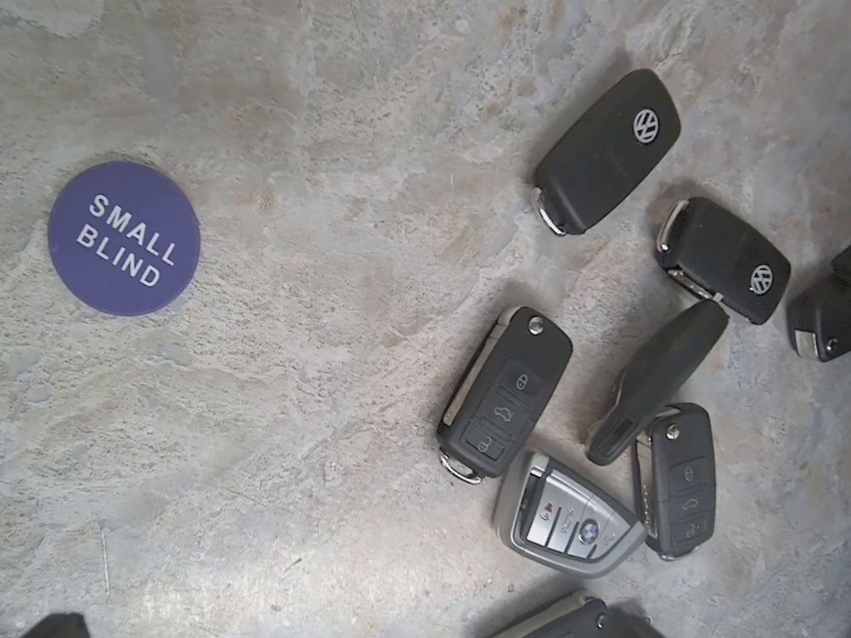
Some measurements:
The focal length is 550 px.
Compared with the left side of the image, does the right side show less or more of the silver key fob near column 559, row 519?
more
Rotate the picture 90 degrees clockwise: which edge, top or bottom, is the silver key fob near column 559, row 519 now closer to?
bottom
